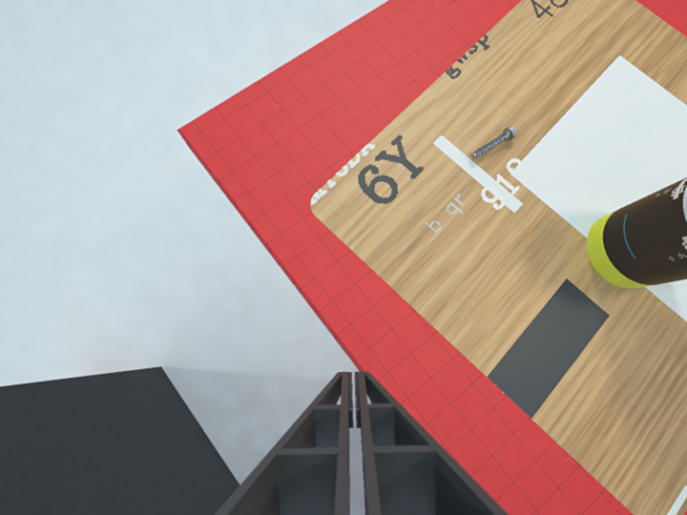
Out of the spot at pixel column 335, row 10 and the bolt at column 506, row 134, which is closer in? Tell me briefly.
The nearer one is the bolt at column 506, row 134.

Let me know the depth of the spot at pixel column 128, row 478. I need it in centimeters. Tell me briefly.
49.9 centimeters.

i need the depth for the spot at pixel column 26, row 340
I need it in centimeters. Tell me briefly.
Maybe 82.4 centimeters.

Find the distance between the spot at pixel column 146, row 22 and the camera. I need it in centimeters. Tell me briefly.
It's roughly 103.1 centimeters from the lens.

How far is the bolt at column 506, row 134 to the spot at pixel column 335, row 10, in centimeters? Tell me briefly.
They're about 103.4 centimeters apart.

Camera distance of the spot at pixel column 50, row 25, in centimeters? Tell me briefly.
Maybe 101.4 centimeters.

